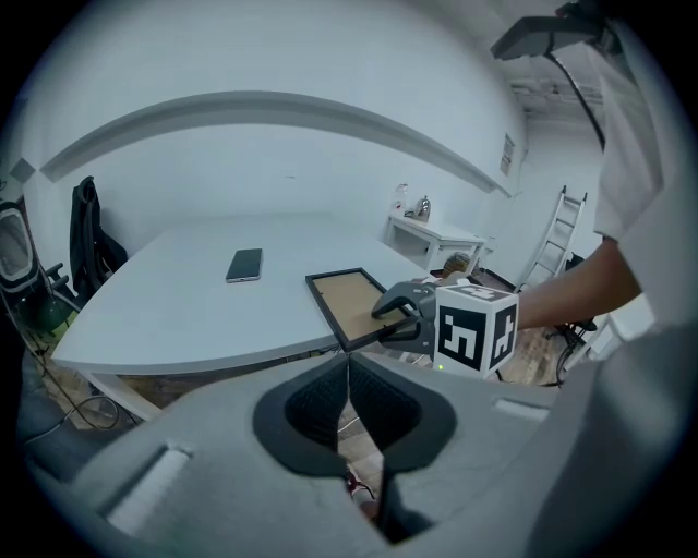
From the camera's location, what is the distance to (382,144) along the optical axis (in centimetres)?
105.5

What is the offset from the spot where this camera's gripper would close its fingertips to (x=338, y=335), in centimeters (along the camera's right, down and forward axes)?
(-2.2, 4.4, 15.1)

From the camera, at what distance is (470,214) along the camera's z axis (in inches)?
70.71

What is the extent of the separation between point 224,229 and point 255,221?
0.610 ft

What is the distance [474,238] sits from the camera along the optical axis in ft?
3.943

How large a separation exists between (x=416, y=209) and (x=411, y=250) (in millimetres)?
458

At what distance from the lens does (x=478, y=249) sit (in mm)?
1322

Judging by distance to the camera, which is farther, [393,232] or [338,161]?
[393,232]

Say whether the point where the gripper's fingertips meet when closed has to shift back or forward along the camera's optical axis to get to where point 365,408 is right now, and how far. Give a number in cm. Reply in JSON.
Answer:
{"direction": "back", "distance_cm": 2.6}

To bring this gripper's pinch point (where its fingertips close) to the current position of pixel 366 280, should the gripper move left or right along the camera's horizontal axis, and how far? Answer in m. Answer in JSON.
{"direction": "right", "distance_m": 0.040}

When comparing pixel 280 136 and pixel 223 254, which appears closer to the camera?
pixel 223 254

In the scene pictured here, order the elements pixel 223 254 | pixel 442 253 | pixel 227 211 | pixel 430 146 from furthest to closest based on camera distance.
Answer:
pixel 442 253
pixel 430 146
pixel 227 211
pixel 223 254

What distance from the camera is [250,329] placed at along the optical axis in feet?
0.846

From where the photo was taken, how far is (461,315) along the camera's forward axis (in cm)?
13.0

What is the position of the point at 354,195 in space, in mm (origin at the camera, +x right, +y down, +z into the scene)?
(59, -632, 1212)

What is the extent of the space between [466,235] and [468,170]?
0.986 m

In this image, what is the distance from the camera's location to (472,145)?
1.158 metres

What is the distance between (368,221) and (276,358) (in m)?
1.312

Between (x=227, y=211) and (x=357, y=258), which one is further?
(x=227, y=211)

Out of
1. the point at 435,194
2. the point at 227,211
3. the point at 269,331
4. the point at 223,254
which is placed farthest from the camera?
the point at 435,194

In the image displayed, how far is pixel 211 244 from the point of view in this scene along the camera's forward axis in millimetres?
512

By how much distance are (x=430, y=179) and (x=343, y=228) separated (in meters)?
1.169

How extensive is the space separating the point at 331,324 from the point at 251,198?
3.611ft

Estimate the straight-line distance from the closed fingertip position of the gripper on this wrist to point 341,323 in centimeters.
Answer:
17.2

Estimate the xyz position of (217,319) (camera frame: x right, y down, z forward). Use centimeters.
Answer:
(-24.5, 8.3, 25.8)

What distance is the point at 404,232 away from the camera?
1.549m

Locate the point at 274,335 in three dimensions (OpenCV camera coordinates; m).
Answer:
(-0.125, 0.102, 0.260)
